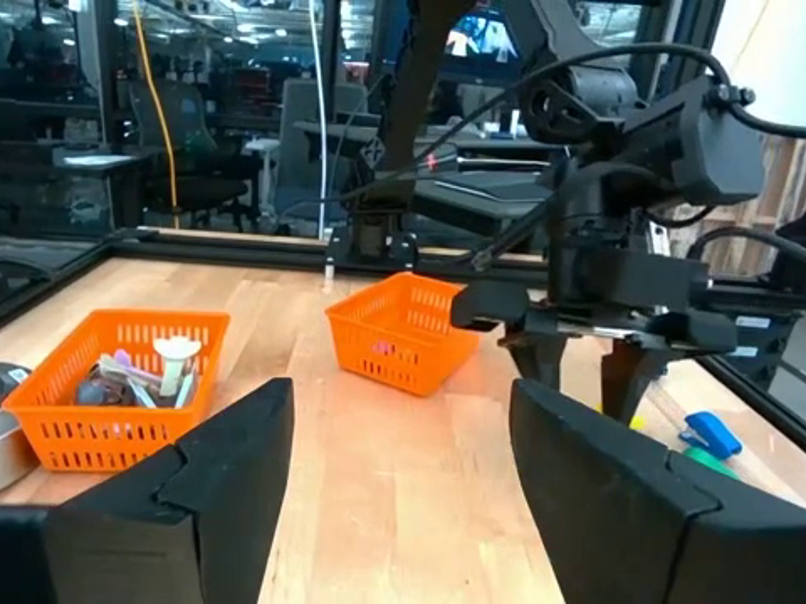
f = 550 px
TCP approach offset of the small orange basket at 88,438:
7.4 inches
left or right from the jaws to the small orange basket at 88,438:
Left
